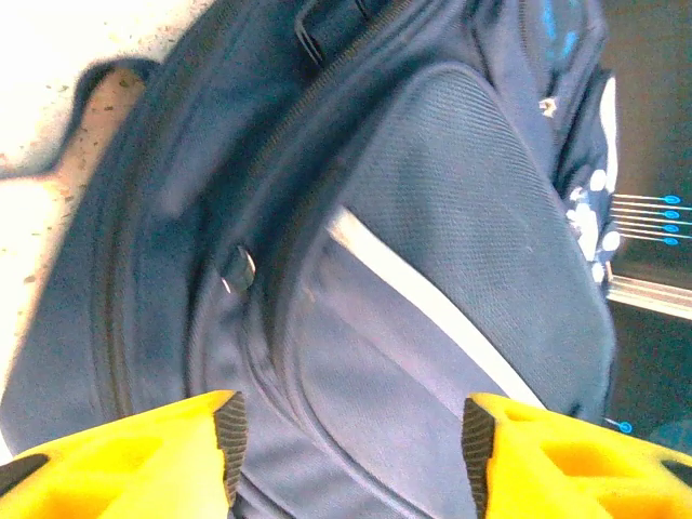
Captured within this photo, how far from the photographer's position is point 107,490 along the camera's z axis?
0.057 meters

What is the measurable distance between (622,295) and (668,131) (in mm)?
417

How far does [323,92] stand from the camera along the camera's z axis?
0.153m

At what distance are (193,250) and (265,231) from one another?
2.9cm

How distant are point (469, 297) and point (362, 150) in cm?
8.0

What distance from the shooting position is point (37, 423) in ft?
0.520

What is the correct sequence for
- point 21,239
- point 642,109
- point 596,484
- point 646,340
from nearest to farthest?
point 596,484
point 21,239
point 642,109
point 646,340

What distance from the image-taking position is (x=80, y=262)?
0.498 ft

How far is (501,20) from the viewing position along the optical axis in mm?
189

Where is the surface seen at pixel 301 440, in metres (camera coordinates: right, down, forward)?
(-0.019, 0.077, 0.177)

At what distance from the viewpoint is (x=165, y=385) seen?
0.162 meters

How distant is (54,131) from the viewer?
149 mm

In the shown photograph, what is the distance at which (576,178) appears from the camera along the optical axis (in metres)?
0.273

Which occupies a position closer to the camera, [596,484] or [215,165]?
[596,484]

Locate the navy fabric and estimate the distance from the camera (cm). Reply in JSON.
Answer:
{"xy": [433, 270], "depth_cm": 16.9}

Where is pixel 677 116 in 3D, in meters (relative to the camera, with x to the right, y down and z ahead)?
(0.384, -0.165, 0.482)

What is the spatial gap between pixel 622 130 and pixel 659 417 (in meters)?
0.505

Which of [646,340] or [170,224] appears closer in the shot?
[170,224]
